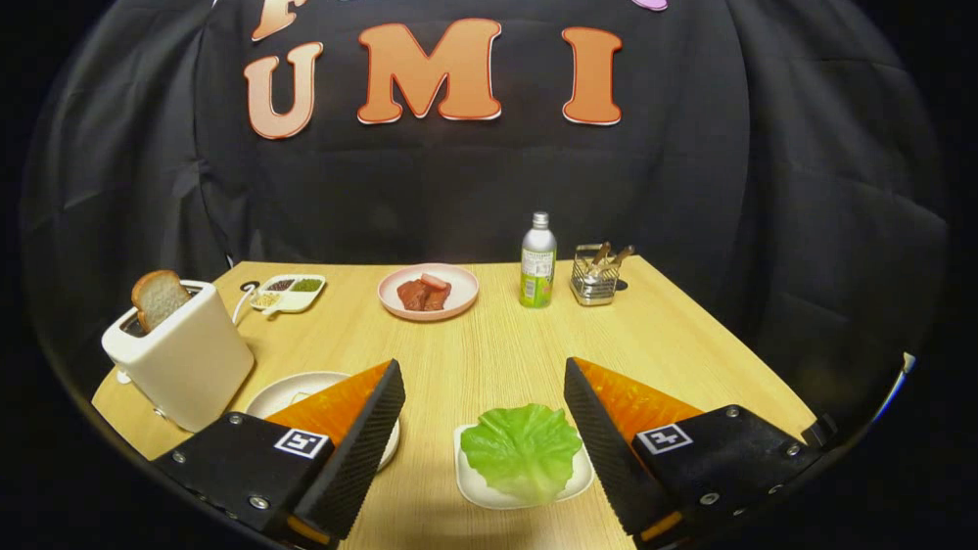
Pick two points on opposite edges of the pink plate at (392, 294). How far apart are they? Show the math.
Real span ≈ 20.7 cm
Opposite edges: (378, 292), (478, 292)
Span in the image = 478 − 378 = 100 px
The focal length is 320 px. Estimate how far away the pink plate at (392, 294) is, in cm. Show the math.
Distance = focal length × real span ÷ span in the image = 320 × 20.7 ÷ 100 = 66.2 cm
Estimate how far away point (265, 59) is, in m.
0.685
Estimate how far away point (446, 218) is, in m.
0.865
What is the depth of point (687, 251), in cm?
81.2
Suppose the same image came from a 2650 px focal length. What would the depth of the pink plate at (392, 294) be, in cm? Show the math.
Distance = focal length × real span ÷ span in the image = 2650 × 20.7 ÷ 100 = 548.5 cm
